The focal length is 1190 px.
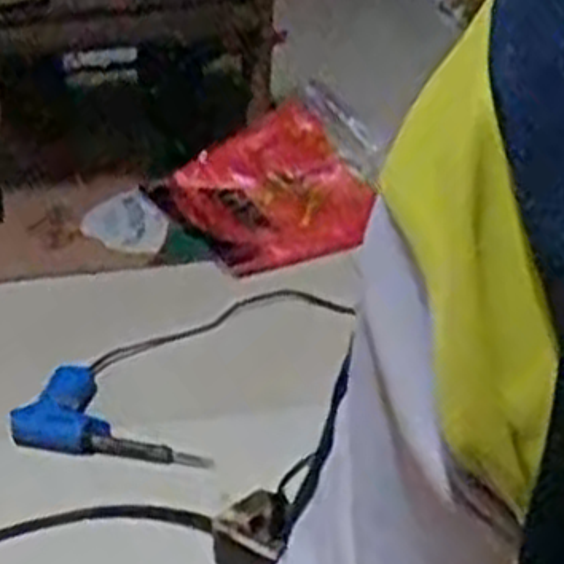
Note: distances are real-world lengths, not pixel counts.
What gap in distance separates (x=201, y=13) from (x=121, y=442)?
2.419 ft

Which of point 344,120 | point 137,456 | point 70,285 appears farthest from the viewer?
point 344,120

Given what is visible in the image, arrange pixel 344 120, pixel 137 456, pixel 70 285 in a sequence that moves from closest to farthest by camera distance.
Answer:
pixel 137 456, pixel 70 285, pixel 344 120

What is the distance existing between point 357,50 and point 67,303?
18.40 inches

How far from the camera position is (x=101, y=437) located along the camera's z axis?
0.95 m

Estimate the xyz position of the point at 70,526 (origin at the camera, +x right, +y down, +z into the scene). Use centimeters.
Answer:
(-15.9, 18.5, 88.2)

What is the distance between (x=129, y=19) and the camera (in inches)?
54.15

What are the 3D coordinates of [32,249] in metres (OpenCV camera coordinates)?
(-0.279, -0.037, 1.315)

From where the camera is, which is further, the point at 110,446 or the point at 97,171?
the point at 97,171

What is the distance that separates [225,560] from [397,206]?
1.984 ft

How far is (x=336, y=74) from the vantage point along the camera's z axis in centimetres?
141.5

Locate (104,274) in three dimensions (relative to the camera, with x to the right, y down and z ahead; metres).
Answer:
(-0.197, -0.008, 1.304)

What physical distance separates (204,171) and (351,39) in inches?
9.10

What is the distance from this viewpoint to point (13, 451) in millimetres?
1002

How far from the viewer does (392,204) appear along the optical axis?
264 mm

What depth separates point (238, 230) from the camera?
1.30m

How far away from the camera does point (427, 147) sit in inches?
10.07

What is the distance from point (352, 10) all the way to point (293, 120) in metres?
0.15

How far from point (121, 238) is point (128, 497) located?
520 mm

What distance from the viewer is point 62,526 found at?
2.890 feet

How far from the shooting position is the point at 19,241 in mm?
1325

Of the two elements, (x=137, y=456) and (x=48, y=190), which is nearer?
(x=137, y=456)

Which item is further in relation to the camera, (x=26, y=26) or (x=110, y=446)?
(x=26, y=26)
